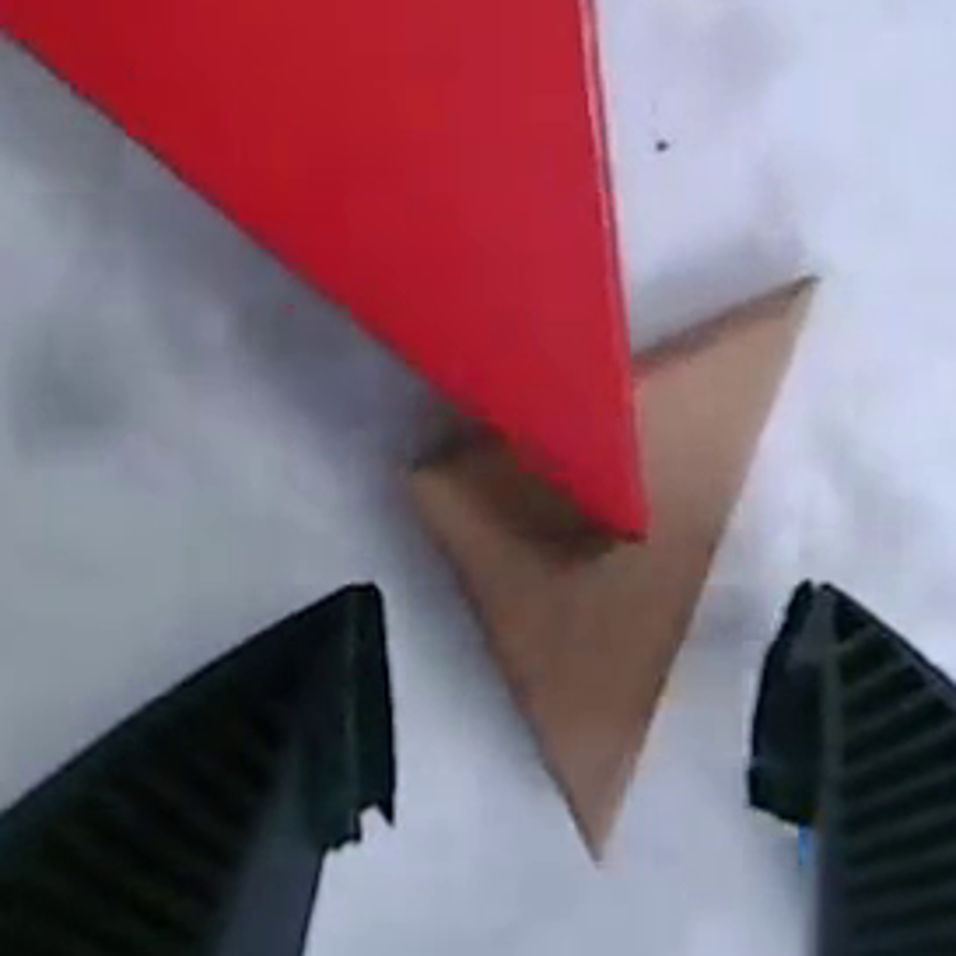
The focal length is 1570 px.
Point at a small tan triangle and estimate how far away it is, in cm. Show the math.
Position in the image: (611, 583)
Edges: (421, 459), (708, 569)
Apparent size = sqrt((708 - 421)**2 + (569 - 459)**2) = 307 px
Real size ~ 2.5 cm
Depth = focal length * real size / apparent size = 1570 * 2.5 / 307 = 12.8 cm
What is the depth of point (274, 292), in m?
0.129
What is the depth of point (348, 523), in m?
0.132
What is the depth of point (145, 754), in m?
0.108
